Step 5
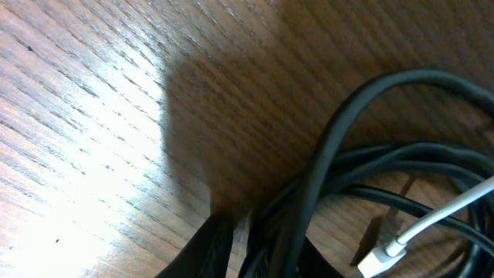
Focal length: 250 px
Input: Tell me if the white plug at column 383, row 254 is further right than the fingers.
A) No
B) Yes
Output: B
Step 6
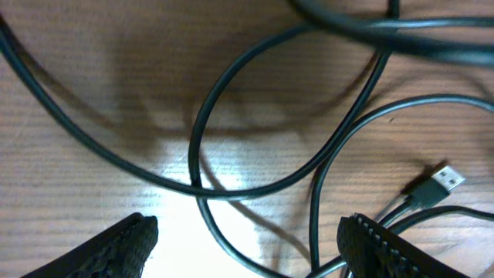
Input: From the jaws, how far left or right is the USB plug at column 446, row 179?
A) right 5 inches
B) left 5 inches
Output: A
